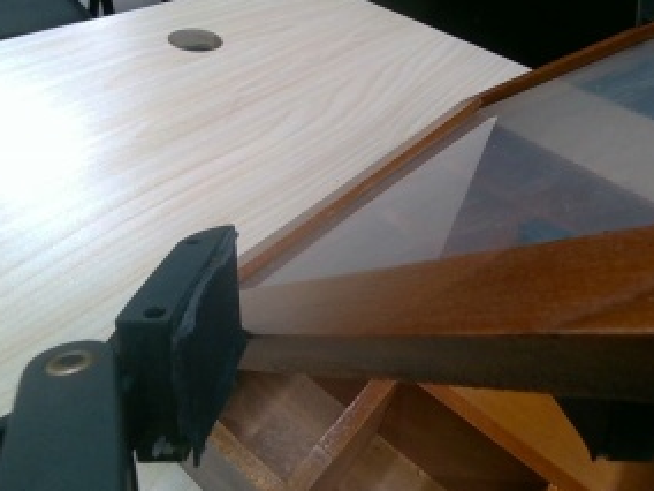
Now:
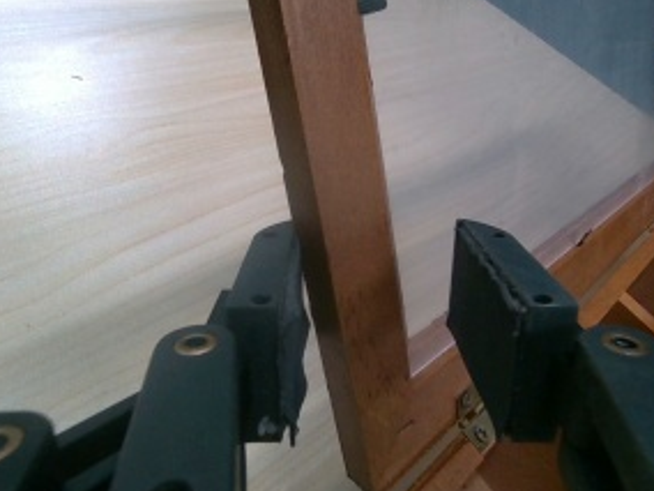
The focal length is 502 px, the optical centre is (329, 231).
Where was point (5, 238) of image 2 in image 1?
out of view
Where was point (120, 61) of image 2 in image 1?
[4, 133]
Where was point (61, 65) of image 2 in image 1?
out of view
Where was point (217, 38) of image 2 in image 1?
[87, 94]
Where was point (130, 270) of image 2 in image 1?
[15, 283]
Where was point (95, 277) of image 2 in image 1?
out of view
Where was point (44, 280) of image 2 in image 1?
out of view
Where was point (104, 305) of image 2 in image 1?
out of view
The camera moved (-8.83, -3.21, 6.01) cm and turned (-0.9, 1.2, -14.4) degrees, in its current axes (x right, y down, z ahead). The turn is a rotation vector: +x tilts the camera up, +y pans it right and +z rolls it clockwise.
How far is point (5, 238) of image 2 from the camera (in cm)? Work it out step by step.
In image 1: out of view, so can't triangulate
Depth ≈ 17.2 cm
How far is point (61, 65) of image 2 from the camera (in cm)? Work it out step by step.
In image 1: out of view, so can't triangulate
Depth ≈ 24.0 cm
